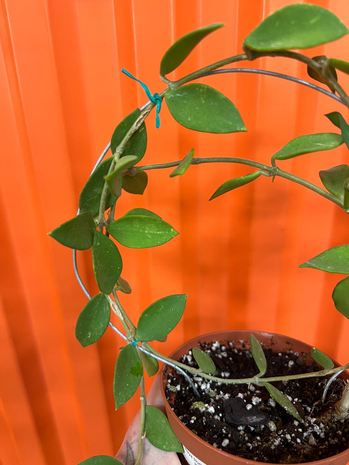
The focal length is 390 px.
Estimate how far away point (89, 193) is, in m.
0.24
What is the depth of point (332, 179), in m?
0.25
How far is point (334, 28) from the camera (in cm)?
15.6
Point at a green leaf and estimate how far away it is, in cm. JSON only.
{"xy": [203, 109], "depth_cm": 19.1}
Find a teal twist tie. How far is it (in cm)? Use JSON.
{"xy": [150, 96], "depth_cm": 21.1}
